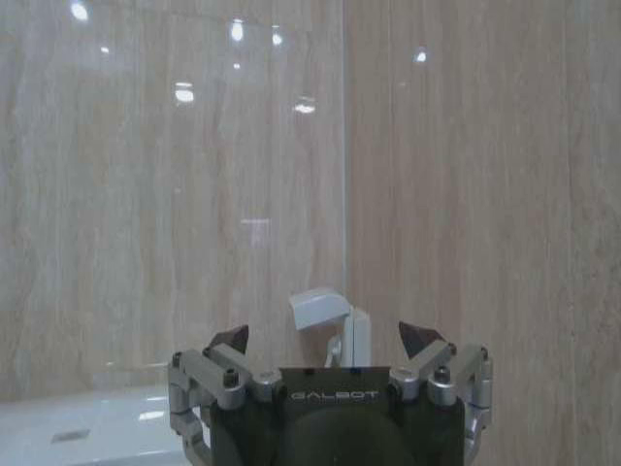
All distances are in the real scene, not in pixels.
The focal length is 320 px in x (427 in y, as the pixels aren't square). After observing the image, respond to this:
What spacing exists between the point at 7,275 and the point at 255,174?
0.496 meters

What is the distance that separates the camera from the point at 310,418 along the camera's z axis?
11.4cm

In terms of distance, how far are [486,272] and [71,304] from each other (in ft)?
2.377

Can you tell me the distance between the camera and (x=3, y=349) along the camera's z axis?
1.933ft

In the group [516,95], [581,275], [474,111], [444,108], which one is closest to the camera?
[581,275]

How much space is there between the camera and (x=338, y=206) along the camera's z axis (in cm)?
74.8

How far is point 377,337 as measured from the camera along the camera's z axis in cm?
57.0

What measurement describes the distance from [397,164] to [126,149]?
552 mm

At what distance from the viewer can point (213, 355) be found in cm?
15.2

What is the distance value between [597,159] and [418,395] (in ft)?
0.663

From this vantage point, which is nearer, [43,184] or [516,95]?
[516,95]

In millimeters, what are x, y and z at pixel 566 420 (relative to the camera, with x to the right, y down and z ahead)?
(190, 102, 240)

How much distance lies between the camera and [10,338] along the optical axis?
23.32 inches

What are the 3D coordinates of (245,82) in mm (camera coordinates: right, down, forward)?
(-159, -275, 720)

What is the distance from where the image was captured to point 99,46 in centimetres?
66.0

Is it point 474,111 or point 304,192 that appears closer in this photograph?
point 474,111

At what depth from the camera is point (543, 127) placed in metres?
0.262

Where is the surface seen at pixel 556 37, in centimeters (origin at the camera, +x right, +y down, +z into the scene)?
(19.3, -12.4, 25.3)

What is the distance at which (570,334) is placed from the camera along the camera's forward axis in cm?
23.8

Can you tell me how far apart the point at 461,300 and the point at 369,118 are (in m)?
0.357

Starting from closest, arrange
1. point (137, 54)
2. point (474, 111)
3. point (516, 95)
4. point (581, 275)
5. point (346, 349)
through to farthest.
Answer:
point (581, 275) < point (516, 95) < point (474, 111) < point (346, 349) < point (137, 54)

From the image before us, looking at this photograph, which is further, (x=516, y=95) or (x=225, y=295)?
(x=225, y=295)

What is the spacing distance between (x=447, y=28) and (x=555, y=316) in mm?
279
